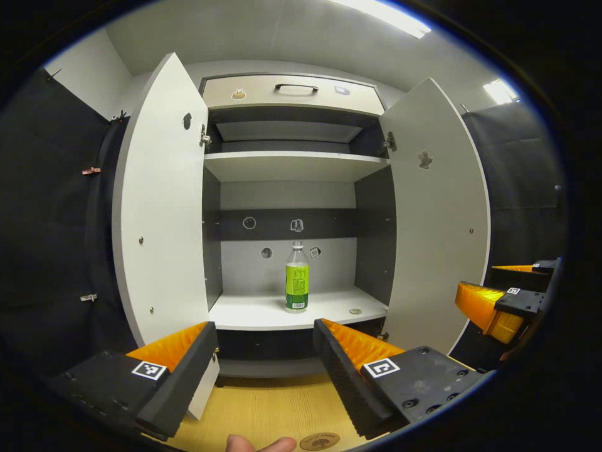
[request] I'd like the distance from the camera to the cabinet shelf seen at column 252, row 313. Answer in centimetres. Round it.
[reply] About 47 cm.
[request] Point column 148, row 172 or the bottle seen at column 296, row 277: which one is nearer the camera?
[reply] Point column 148, row 172 is closer.
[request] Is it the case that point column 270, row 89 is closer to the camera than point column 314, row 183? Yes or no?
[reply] Yes
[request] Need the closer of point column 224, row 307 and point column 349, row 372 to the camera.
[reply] I'd say point column 349, row 372.
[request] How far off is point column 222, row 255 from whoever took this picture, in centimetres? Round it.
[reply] It's roughly 65 cm from the lens.
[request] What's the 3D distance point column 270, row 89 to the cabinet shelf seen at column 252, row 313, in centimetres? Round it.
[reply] Around 70 cm.
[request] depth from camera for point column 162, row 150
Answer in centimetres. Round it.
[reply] Around 21 cm.
